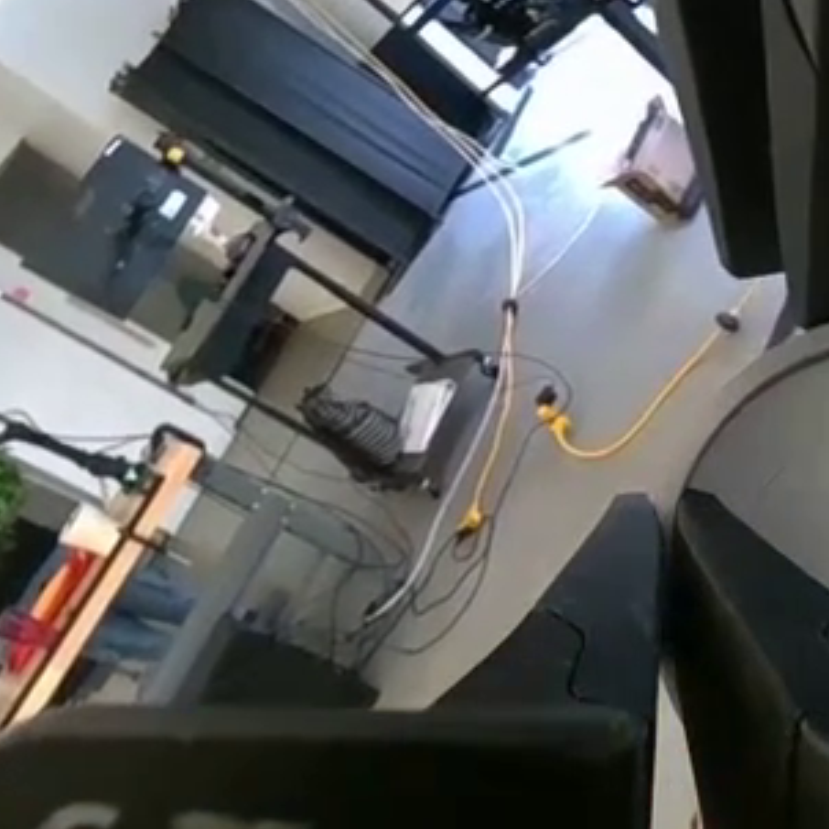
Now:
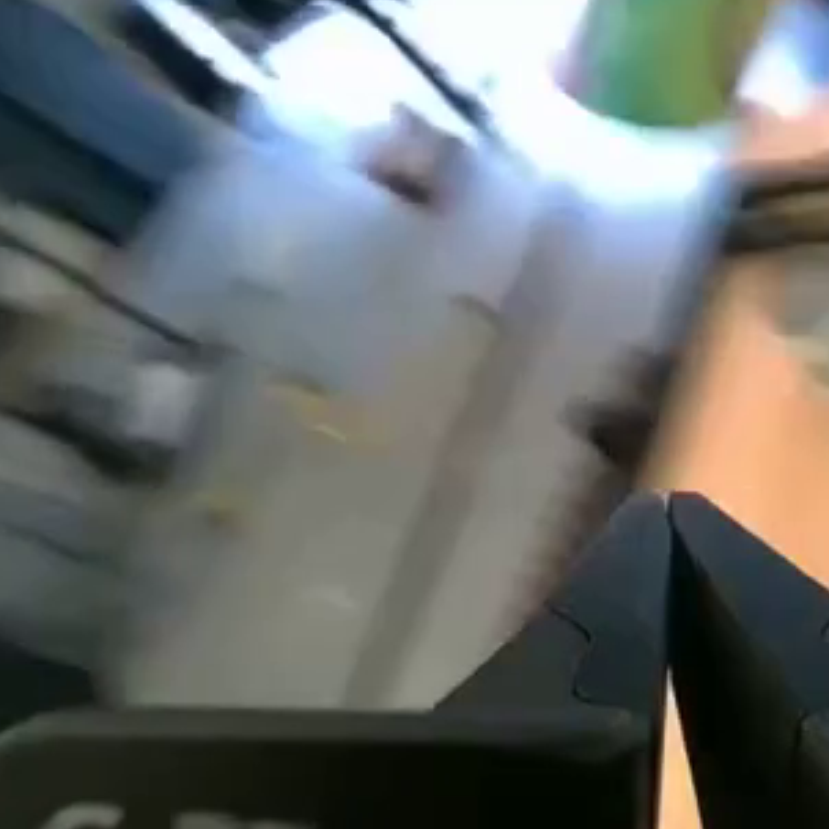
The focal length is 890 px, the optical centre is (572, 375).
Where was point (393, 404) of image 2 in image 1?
[644, 424]
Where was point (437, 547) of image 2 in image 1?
hidden
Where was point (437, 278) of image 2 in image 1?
[690, 291]
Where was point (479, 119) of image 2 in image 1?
hidden
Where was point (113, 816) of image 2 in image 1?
on the gripper
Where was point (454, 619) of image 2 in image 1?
hidden
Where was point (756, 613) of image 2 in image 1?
on the gripper
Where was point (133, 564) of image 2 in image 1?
[396, 569]
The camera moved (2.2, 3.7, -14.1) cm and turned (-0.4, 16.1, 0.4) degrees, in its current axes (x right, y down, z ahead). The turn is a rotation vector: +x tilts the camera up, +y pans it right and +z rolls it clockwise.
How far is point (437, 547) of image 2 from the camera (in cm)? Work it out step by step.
In image 1: hidden, so can't triangulate
Depth ≈ 218.3 cm
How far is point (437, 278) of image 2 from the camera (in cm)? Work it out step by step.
In image 1: (690, 291)
Lens distortion: small
Without the rotation = (690, 291) rotated by (0.4, -16.1, -0.4) degrees = (438, 285)
Shift in y = 285 − 278 = 7 px, too small to triangulate
Depth ≈ 299.0 cm
